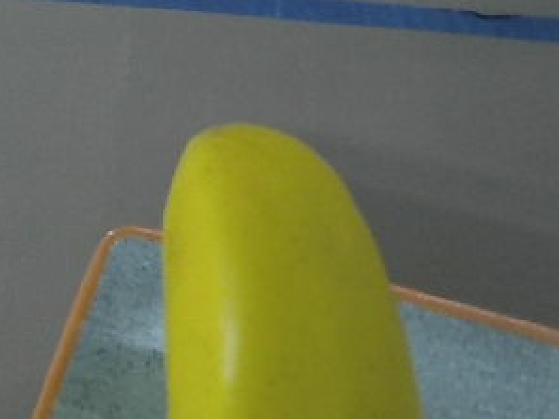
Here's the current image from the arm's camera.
**Question:** If you measured from the camera, would the point at (429, 317) or the point at (535, 256) be closer?
**Answer:** The point at (429, 317)

**Question:** Is the point at (419, 194) at less than 0.2 meters from the camera? Yes or no?
**Answer:** No

**Question:** Distance of the point at (65, 281) relative to the point at (429, 317) (m)?
**Answer:** 0.129 meters

**Question:** how far between the point at (171, 414) and the point at (400, 10)
[m]
**Answer:** 0.235 meters

**Question:** So is the point at (396, 80) further from the camera than 0.8 meters, would you say? Yes or no?
**Answer:** No

**Question:** The point at (171, 414) vs the point at (400, 10): is the first one farther from the camera? Yes or no?
**Answer:** No

**Question:** Using depth, how far is the point at (396, 80) from the point at (419, 194) (m)?
**Answer:** 0.044 meters

